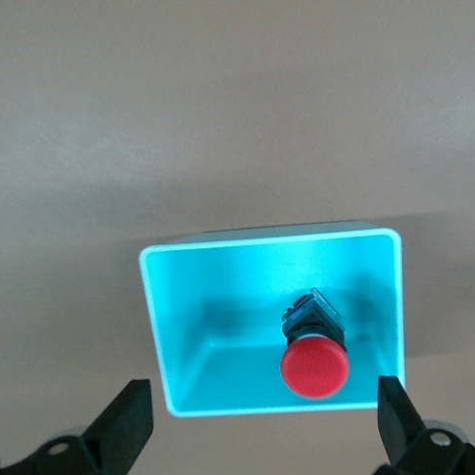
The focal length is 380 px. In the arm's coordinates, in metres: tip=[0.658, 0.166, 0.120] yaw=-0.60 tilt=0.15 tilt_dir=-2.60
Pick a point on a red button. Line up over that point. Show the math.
Red button: pixel (315, 367)
Going straight down, the gripper lands at: (287, 287)
Error right in the picture: about 0.020 m
Error up in the picture: about -0.019 m
Picture right, in the arm's axes = (cos(yaw), sin(yaw)) = (cos(-0.60), sin(-0.60)) = (0.825, -0.565)
Picture up, in the arm's axes = (-sin(yaw), cos(yaw)) = (0.565, 0.825)
Move = error right * picture right + error up * picture up = 0.020 * (0.825, -0.565) + (-0.019) * (0.565, 0.825) = (0.006, -0.027) m
Target = tip + move = (0.658, 0.166) + (0.006, -0.027) = (0.664, 0.139) m
Length of the move = sqrt(0.006^2 + (-0.027)^2) = 0.028 m
Already lined up (within 0.02 m)? 0.028 >= 0.02, so no
